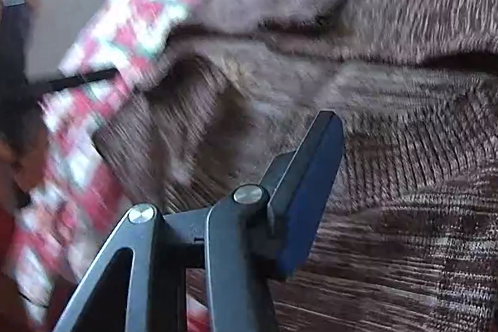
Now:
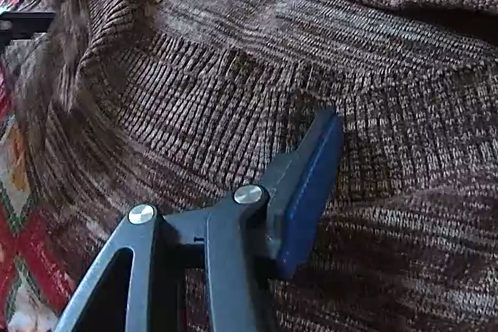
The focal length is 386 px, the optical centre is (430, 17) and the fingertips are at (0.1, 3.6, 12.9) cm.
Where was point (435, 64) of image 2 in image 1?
[450, 96]
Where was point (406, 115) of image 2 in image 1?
[432, 136]
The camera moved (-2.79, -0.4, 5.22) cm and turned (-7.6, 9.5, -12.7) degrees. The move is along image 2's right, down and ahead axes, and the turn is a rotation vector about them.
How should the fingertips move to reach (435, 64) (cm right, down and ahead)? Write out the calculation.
Same point in image 1: (450, 96)
Lens distortion: small
Corrected for the turn = (450, 96) rotated by (7.6, -9.5, 12.7) degrees = (374, 40)
Disparity in x = 374 - 435 = -61 px
Pixels from centre = 374 - 430 = -56 px
Depth = (focal length × move right - pixels from centre × move ahead) / disparity = (386 × (-2.79) - (-56) × 5.22) / (-61) = (-1076.94 - (-292.32)) / (-61) = -784.62 / (-61) = 12.9 cm
Right of the camera = (x - centre x) × depth / focal length = (435 - 430) × 12.9 / 386 = 0.2 cm
Down from the camera = (y - centre y) × depth / focal length = (64 - 17) × 12.9 / 386 = 1.6 cm
From the fingertips = (right, down, depth) - fingertips = (0.2, 1.6, 12.9) - (0.1, 3.6, 12.9) = (0.1, -2.0, 0.0) cm
Between the fingers? no
